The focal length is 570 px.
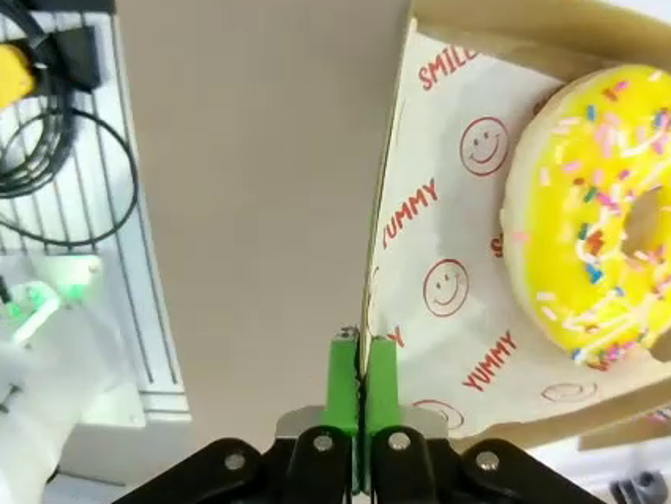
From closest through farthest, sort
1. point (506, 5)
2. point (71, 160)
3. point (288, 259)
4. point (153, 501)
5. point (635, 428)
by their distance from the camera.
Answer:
point (153, 501)
point (506, 5)
point (288, 259)
point (635, 428)
point (71, 160)

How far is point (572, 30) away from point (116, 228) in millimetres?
504

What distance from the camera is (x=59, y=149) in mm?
503

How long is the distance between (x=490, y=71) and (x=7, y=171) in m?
0.53

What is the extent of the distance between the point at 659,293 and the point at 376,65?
0.767 feet

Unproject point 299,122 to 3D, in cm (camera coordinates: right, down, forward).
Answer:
(-2.3, -8.2, 35.6)

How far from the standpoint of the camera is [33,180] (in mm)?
518

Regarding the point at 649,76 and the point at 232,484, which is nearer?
the point at 232,484

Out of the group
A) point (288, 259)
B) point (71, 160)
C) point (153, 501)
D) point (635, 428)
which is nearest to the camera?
point (153, 501)

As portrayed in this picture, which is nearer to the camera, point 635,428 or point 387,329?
point 387,329

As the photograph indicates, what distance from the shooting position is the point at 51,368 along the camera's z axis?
51.0cm

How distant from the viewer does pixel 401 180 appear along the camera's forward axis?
0.14m

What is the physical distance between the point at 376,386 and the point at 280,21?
266 millimetres

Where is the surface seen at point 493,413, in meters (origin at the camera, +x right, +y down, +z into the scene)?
(0.050, 0.052, 0.173)

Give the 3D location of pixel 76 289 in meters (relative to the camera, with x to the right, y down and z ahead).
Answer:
(-0.278, 0.043, 0.575)

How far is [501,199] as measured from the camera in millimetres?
155

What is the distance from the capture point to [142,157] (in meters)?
0.37

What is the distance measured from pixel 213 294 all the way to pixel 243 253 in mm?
42

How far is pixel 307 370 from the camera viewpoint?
1.452ft

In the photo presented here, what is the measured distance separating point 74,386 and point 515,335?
502mm

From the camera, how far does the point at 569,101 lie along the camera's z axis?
0.14 meters

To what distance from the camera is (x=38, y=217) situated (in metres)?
0.55
